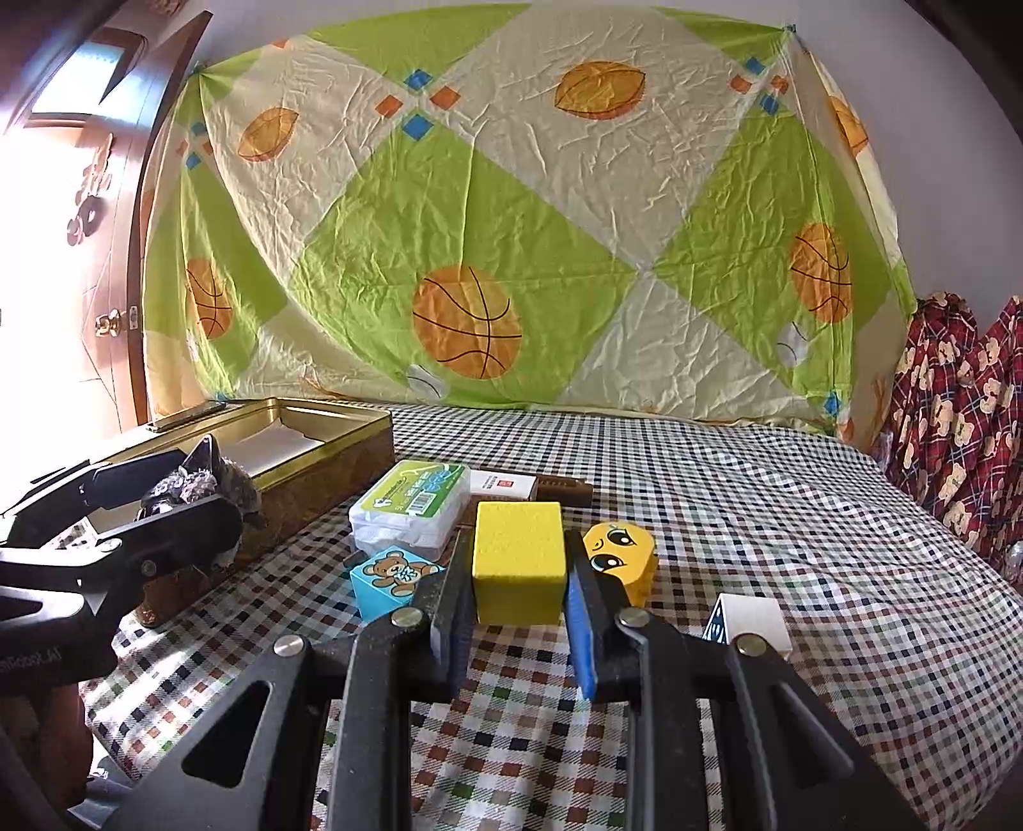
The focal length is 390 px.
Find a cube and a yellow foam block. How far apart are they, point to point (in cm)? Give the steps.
Cube: pixel (385, 581), depth ~ 16.2 cm
Yellow foam block: pixel (520, 575), depth ~ 9.7 cm
Difference across the image ~ 6.6 cm
Depth difference = 16.2 - 9.7 = 6.5 cm
Total distance = sqrt(difference across the image**2 + depth difference**2) = sqrt(6.6**2 + 6.5**2) = 9.3 cm
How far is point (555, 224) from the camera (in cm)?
46.3
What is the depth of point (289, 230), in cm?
48.4
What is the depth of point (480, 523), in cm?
10.9
